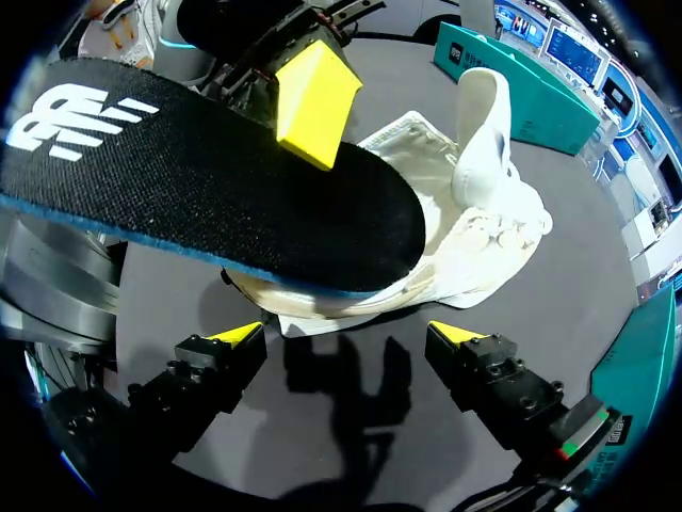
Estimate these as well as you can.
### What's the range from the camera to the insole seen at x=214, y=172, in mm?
50 millimeters, roughly.

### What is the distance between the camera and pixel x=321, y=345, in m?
About 0.169 meters.

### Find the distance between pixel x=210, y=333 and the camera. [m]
Somewhere near 0.168 meters.

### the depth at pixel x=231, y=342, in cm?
I'd say 7.8 centimeters.

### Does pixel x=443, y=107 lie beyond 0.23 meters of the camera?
yes

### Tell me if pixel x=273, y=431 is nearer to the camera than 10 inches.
yes

